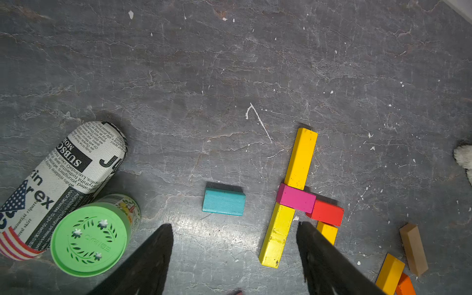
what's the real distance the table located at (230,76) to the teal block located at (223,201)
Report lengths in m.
About 0.176m
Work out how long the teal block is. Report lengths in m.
About 0.060m
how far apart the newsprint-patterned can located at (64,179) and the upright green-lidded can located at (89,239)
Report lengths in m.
About 0.065m
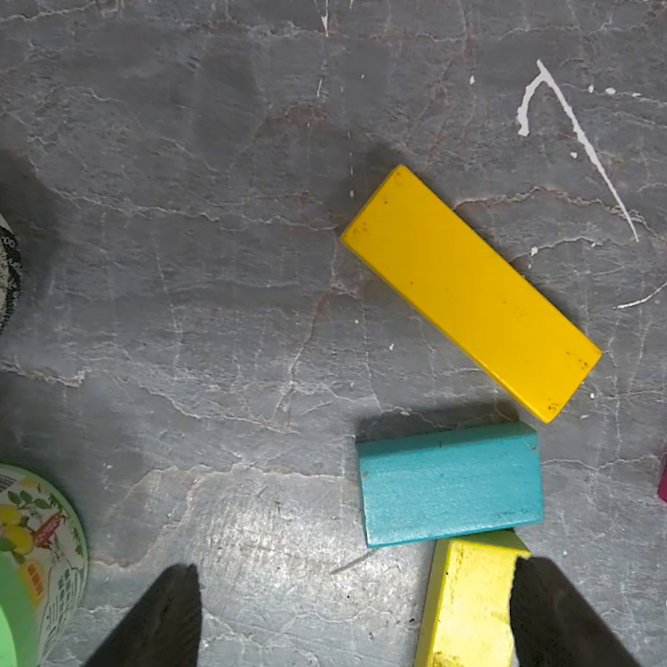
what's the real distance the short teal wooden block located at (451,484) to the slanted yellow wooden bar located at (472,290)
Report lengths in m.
About 0.060m
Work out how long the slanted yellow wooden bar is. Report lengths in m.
About 0.091m
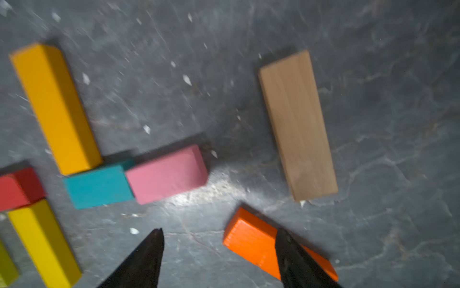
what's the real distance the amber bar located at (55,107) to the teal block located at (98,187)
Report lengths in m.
About 0.066m
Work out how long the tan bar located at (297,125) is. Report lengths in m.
About 0.091m
